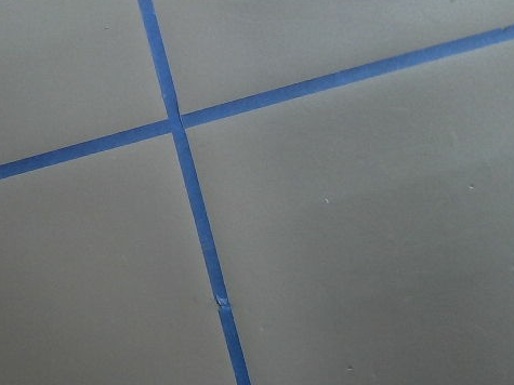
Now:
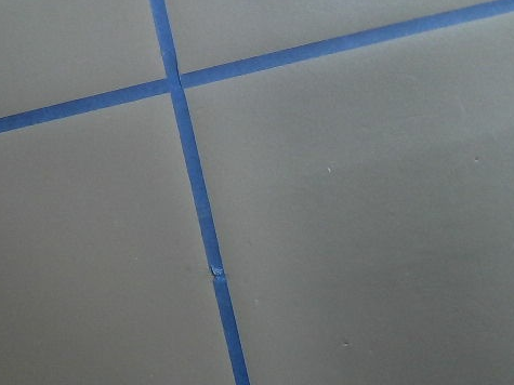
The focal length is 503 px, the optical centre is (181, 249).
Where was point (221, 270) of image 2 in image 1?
[226, 300]
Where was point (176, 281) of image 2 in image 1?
[183, 312]
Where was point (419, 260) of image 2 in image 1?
[418, 285]
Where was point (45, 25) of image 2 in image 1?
[53, 73]
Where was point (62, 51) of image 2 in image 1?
[69, 97]
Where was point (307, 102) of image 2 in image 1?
[304, 136]
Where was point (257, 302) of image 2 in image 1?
[261, 330]
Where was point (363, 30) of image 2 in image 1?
[355, 66]
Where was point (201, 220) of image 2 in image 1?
[205, 252]
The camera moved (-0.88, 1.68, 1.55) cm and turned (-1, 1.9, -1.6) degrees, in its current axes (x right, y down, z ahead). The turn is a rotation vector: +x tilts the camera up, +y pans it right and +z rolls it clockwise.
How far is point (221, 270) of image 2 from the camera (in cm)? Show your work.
In image 1: (226, 300)
Lens distortion: small
With the camera's turn undone = (226, 300) rotated by (1, -1.9, 1.6) degrees = (208, 292)
Parallax in y = 292 - 270 = 22 px
Pixels from centre = 292 - 249 = 43 px
Depth = (focal length · move down - pixels from centre · move ahead) / parallax = (503 · 1.68 - 43 · 1.55) / 22 = (845.04 - 66.65) / 22 = 778.39 / 22 = 35.4 cm
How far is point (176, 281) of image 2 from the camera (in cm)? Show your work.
In image 1: (183, 312)
Lens distortion: small
With the camera's turn undone = (183, 312) rotated by (1, -1.9, 1.6) degrees = (165, 303)
Parallax in y = 303 - 281 = 22 px
Pixels from centre = 303 - 249 = 54 px
Depth = (focal length · move down - pixels from centre · move ahead) / parallax = (503 · 1.68 - 54 · 1.55) / 22 = (845.04 - 83.7) / 22 = 761.34 / 22 = 34.6 cm
